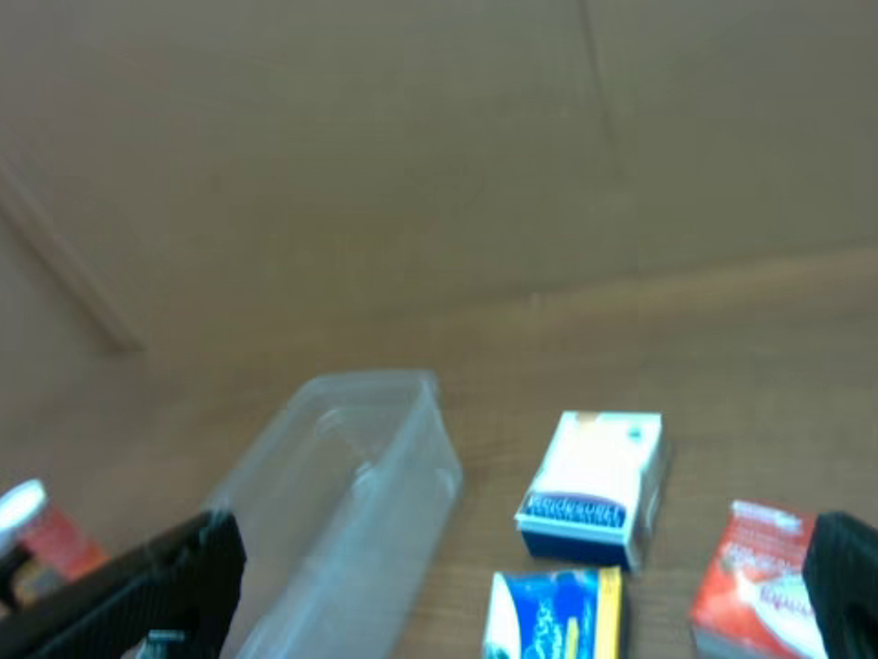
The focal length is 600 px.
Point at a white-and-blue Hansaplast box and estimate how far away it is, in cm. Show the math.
Location: (584, 515)
Opposite edges: (534, 477), (659, 494)
Apparent span = sqrt((659 - 534)**2 + (494 - 477)**2) = 126 px
Real span ~ 8.7 cm
Depth = focal length * real span / apparent span = 600 * 8.7 / 126 = 41.4 cm
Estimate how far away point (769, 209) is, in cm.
60.6
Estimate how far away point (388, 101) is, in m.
0.643
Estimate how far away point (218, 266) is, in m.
0.844
